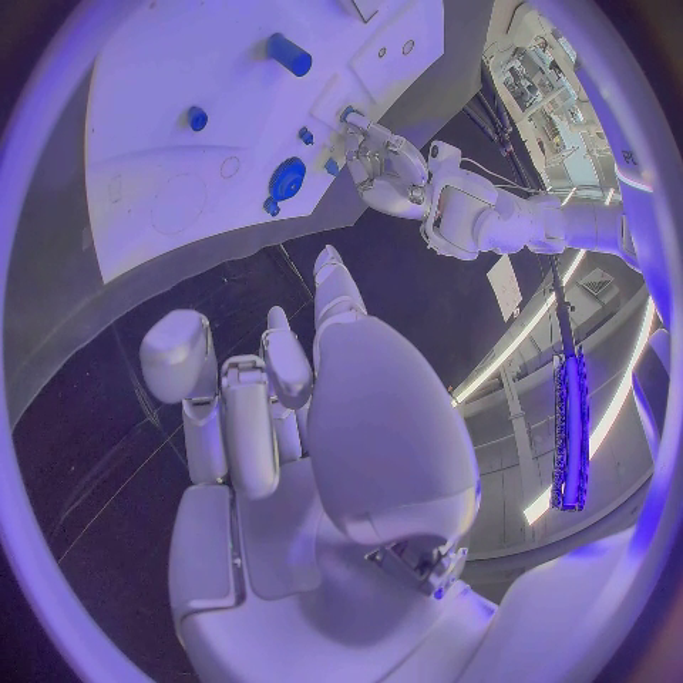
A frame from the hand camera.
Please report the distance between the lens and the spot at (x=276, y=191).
It's 9.3 in away.

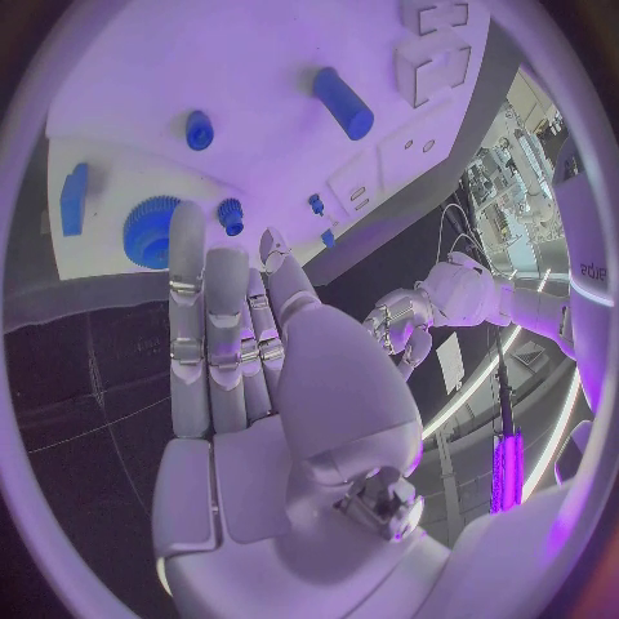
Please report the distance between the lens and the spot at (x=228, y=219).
It's 5.0 in away.

